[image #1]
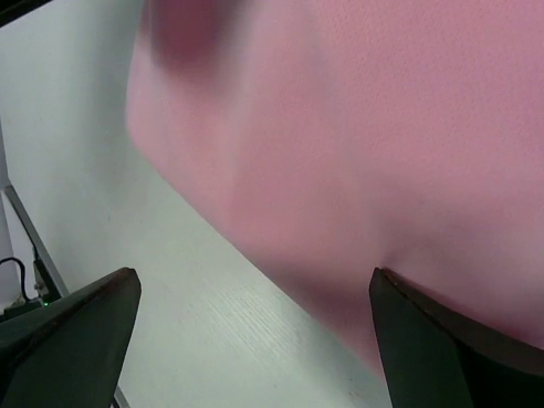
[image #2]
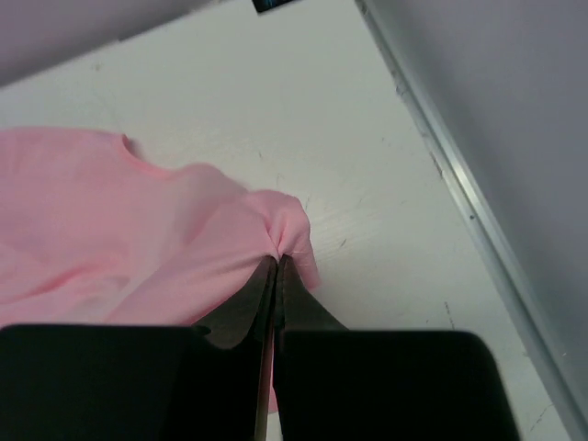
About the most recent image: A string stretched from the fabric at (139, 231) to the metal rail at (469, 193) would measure 0.351 m.
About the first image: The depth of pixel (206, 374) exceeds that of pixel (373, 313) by 0.128 m.
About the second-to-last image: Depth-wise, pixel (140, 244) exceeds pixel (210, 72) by 0.130 m.
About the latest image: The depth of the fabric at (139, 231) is 0.369 m.
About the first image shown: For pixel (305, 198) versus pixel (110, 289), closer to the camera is pixel (110, 289).
